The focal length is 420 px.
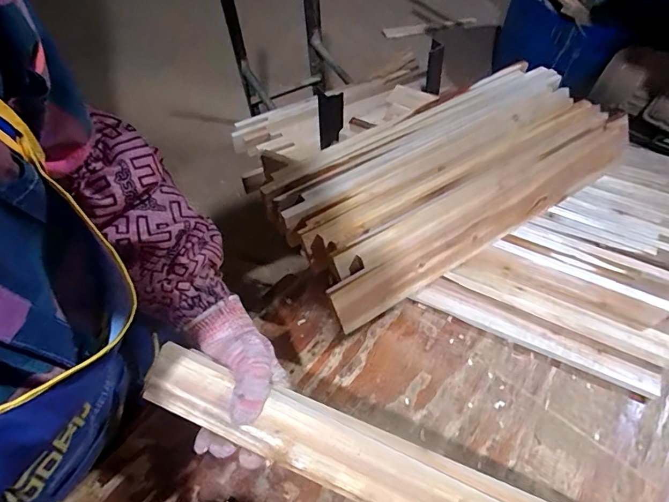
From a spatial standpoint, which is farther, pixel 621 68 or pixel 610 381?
pixel 621 68

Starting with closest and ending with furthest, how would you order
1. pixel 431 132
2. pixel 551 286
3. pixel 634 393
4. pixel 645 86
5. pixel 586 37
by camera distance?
pixel 634 393
pixel 551 286
pixel 431 132
pixel 645 86
pixel 586 37

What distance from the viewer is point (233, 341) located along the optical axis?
1.330 ft

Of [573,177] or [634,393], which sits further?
[573,177]

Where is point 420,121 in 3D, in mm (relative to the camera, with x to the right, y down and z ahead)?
(131, -199, 646)

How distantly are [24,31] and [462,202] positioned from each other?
466 millimetres

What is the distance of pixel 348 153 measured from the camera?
0.62 m

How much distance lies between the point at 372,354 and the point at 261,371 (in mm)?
198

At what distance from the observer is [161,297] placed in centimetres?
40.1

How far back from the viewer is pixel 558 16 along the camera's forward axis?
4.431ft

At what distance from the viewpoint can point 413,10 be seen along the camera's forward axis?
202.1 centimetres

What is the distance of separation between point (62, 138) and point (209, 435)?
0.931ft

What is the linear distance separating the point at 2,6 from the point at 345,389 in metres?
0.47

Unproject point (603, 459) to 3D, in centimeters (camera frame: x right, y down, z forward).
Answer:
(30.2, 23.4, 47.3)

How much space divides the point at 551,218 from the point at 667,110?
61.4 cm

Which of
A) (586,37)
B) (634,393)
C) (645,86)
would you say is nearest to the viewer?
(634,393)

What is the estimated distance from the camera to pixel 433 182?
0.57 m

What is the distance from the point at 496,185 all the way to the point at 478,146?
80 mm

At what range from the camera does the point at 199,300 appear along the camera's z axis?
0.41 metres

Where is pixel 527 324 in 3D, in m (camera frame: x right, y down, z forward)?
(0.250, 0.095, 0.546)

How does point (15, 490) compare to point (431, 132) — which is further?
point (431, 132)

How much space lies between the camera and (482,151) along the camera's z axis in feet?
1.98

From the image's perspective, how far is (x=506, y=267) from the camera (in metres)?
0.59
